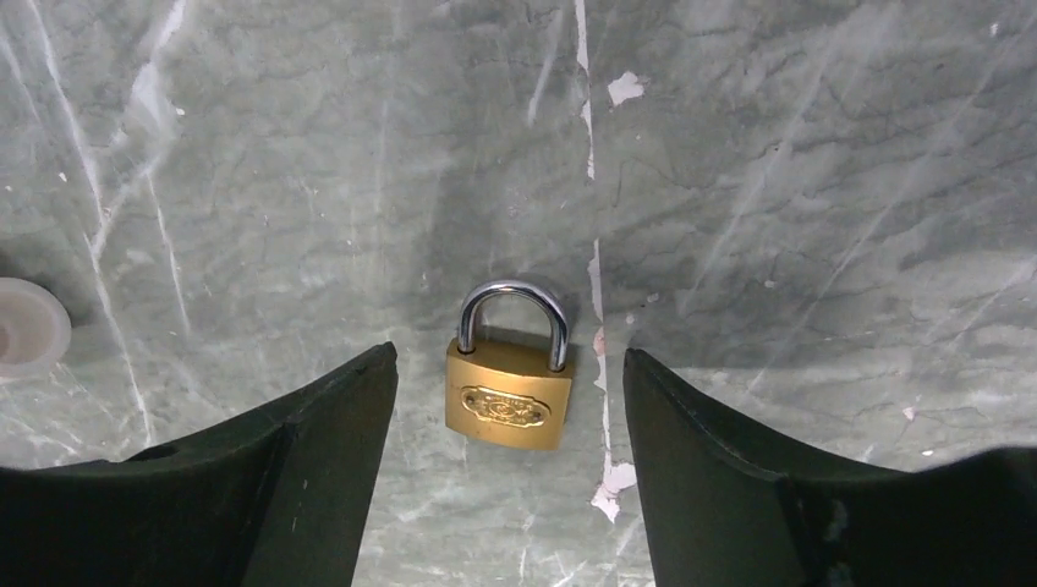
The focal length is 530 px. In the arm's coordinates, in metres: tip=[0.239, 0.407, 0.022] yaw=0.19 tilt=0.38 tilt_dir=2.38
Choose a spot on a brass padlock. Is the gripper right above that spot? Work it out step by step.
Brass padlock: pixel (509, 379)
Spot straight below the gripper: (508, 355)
Gap right in the picture ~ 0.001 m
Gap up in the picture ~ -0.005 m
Picture right, in the arm's axes = (cos(yaw), sin(yaw)) = (cos(0.19), sin(0.19)) = (0.982, 0.189)
Picture up, in the arm's axes = (-sin(yaw), cos(yaw)) = (-0.189, 0.982)
Move = gap right * picture right + gap up * picture up = 0.001 * (0.982, 0.189) + (-0.005) * (-0.189, 0.982) = (0.002, -0.005) m
New position = tip + move = (0.239, 0.407) + (0.002, -0.005) = (0.241, 0.402) m
Distance to move = sqrt(0.002**2 + (-0.005)**2) = 0.005 m
Lined up (within 0.02 m)? 0.005 < 0.02, so yes
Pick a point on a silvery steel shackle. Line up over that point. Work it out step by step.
Silvery steel shackle: pixel (494, 287)
Spot straight below the gripper: (508, 355)
Gap right in the picture ~ -0.006 m
Gap up in the picture ~ 0.017 m
Picture right, in the arm's axes = (cos(yaw), sin(yaw)) = (cos(0.19), sin(0.19)) = (0.982, 0.189)
Picture up, in the arm's axes = (-sin(yaw), cos(yaw)) = (-0.189, 0.982)
Move = gap right * picture right + gap up * picture up = -0.006 * (0.982, 0.189) + 0.017 * (-0.189, 0.982) = (-0.009, 0.016) m
New position = tip + move = (0.239, 0.407) + (-0.009, 0.016) = (0.230, 0.423) m
Distance to move = sqrt((-0.009)**2 + 0.016**2) = 0.018 m
Lined up before the move (within 0.02 m)? 0.018 < 0.02, so yes
